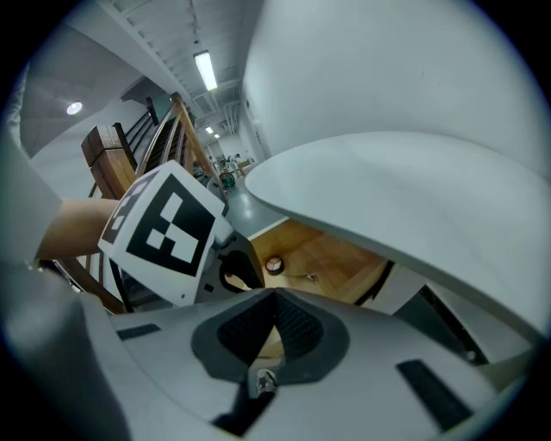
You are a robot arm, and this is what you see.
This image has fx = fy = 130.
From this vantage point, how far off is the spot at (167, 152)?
~93.6 cm

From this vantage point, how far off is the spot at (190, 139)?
~178.7 cm

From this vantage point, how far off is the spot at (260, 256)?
~33.8 cm

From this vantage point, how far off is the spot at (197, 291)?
~10.9 cm

